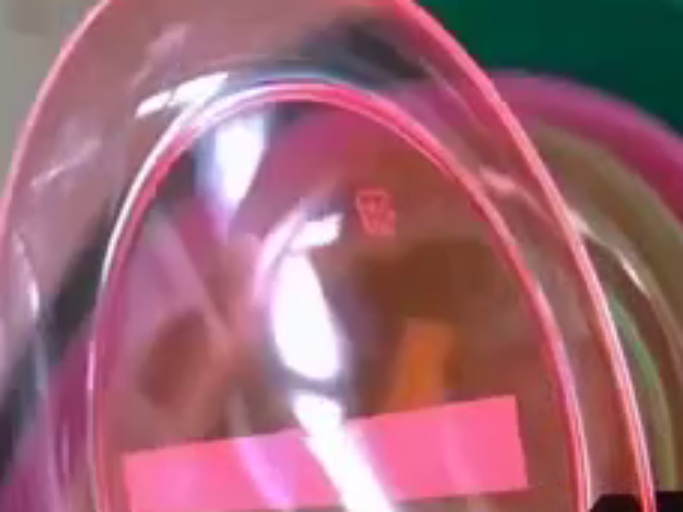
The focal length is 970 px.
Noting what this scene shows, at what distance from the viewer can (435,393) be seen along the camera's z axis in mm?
139

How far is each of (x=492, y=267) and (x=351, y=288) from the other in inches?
0.92

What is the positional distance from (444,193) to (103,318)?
0.070 metres

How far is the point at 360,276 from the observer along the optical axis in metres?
0.147

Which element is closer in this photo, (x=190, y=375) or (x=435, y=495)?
(x=435, y=495)

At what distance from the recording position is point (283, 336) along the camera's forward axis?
0.507 ft

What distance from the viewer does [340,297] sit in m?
0.149

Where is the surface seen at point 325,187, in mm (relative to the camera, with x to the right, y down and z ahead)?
(-2, -10, 151)

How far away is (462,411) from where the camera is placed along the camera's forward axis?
137 millimetres

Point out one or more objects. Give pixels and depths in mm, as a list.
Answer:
- translucent pink-red plate [274, 384]: 155 mm

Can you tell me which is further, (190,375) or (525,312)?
(190,375)

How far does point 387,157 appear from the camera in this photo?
5.67 inches

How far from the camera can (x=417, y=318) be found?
14.2 centimetres

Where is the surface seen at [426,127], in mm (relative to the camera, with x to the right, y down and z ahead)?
(12, -18, 140)

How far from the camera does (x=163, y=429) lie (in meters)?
0.168

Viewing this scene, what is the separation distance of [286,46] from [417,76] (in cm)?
2.4
